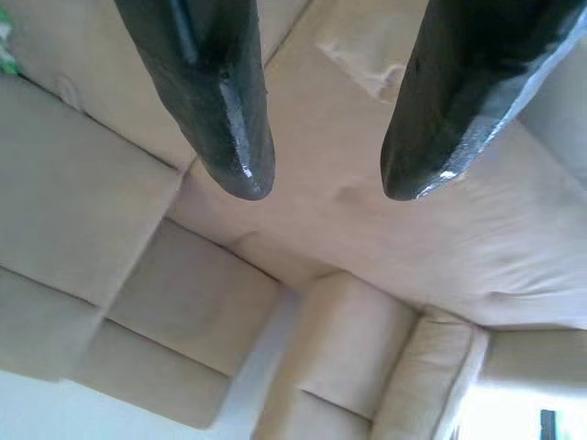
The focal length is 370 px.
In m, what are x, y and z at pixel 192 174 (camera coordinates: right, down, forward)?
(-0.251, -0.102, 0.919)

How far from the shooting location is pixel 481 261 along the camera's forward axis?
2.724 ft

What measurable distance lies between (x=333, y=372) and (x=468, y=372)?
330mm

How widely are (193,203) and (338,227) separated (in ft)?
1.343

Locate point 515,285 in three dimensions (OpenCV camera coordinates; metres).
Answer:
(0.508, 0.160, 0.840)

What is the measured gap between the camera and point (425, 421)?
87.2cm

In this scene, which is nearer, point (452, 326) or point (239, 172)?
point (239, 172)

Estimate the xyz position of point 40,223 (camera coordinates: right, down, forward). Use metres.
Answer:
(-0.611, 0.018, 0.892)

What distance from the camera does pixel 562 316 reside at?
85.6 cm

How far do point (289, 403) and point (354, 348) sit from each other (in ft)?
0.677

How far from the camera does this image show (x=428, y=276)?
0.891 metres

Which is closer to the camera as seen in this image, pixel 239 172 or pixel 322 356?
pixel 239 172

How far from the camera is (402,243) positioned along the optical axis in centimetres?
85.9

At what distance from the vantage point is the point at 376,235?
865 mm

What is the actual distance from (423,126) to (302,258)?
0.957 m

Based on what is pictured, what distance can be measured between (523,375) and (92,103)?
1214 mm

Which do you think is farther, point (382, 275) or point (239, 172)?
point (382, 275)

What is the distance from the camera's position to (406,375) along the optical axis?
93.7 cm

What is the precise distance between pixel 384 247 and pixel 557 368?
0.479 metres

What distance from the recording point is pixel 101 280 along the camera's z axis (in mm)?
907

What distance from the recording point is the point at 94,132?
94.6 cm
